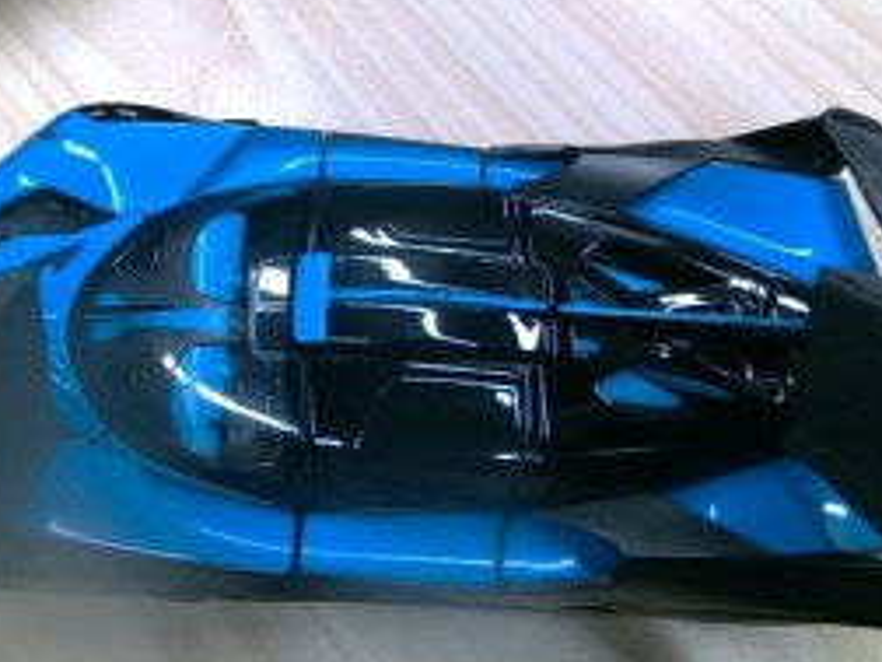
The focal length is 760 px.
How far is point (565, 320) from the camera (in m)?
0.090
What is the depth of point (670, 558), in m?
0.086
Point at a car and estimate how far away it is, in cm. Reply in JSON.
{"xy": [425, 355], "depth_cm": 8.9}
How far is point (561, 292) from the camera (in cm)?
9.2
